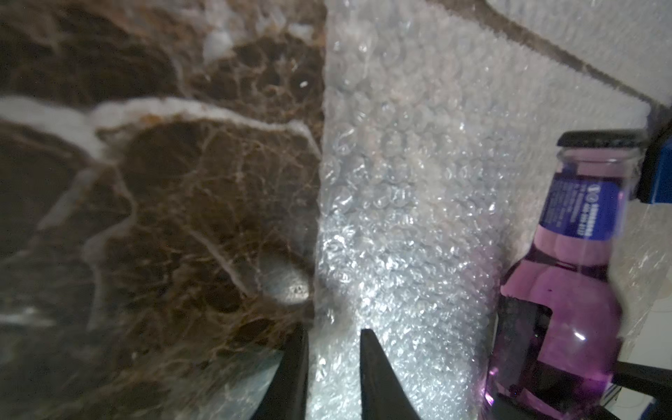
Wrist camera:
Q: State the distance between the gripper fingertips and the bubble wrap at (451, 110).
A: approx. 10.6cm
Q: Find the gripper-frame vertical offset from the pointing axis to the purple bottle.
A: down by 2.9cm
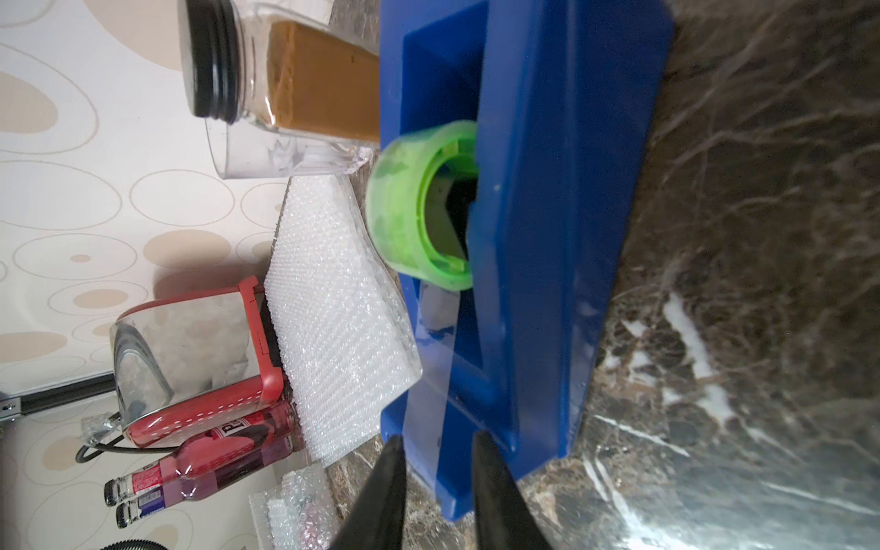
Q: State the distance between the gripper fingertips and the bottle at (273, 71).
A: approx. 14.4cm
